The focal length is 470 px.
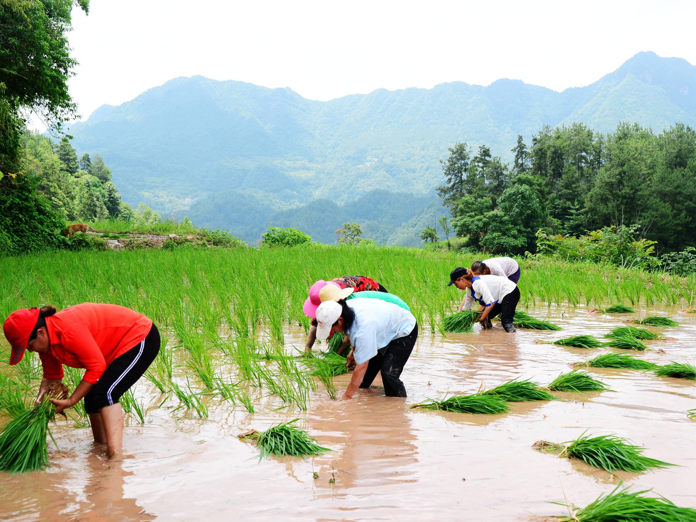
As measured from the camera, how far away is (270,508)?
2.15m

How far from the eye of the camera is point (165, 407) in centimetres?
343

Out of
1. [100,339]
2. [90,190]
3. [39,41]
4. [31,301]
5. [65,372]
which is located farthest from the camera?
[90,190]

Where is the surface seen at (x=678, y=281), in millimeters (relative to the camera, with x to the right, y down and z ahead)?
(6796, 421, 9820)

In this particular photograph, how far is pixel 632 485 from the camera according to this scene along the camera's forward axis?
2.06 m

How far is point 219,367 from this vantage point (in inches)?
172

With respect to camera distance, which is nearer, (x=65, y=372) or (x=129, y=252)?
(x=65, y=372)

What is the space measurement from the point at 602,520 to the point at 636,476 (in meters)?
0.58

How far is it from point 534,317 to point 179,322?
5094 mm

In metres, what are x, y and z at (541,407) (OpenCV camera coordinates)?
(1.40, 1.06, 3.43)

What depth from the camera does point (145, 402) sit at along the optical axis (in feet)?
11.6

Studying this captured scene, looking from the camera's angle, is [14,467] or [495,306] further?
[495,306]

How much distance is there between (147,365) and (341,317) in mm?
1323

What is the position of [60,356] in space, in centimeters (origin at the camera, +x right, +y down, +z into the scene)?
(-161, 54, 262)

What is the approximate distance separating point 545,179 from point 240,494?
1887 inches

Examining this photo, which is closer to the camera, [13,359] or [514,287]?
[13,359]

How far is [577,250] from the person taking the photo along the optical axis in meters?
15.8

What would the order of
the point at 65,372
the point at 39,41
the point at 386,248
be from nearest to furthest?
1. the point at 65,372
2. the point at 39,41
3. the point at 386,248

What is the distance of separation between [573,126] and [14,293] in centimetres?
5770

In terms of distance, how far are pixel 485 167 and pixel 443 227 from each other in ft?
53.6

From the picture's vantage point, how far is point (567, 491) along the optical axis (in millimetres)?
2243

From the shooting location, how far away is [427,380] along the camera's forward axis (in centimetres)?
418

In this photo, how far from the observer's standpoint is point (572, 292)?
8360 mm
